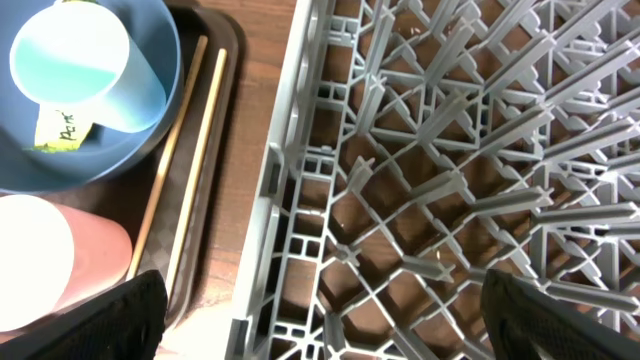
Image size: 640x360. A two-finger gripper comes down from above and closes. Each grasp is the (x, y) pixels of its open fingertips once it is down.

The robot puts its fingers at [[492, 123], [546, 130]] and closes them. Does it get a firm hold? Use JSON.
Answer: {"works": true}

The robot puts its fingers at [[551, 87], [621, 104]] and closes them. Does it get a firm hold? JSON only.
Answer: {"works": false, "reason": "misses"}

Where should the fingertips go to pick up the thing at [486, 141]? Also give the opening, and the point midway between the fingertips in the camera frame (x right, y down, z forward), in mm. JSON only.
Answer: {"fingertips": [[514, 148], [522, 106]], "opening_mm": 32, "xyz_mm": [142, -36, 226]}

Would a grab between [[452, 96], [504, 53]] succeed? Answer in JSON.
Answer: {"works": false, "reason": "misses"}

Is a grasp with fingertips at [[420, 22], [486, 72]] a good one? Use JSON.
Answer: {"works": true}

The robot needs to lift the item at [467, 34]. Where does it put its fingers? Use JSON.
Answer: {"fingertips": [[439, 22], [466, 71]]}

